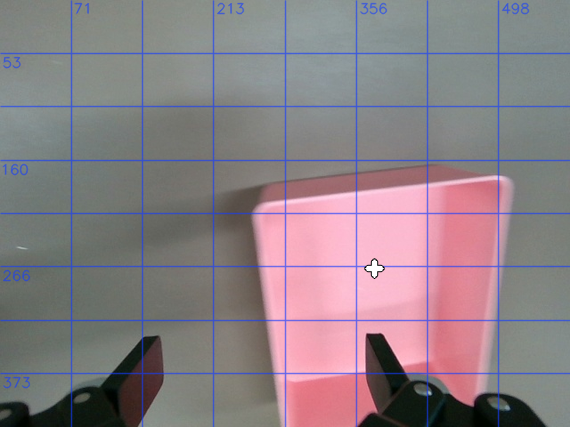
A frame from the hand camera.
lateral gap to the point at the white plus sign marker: right by 0.128 m
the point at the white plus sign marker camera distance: 0.453 m
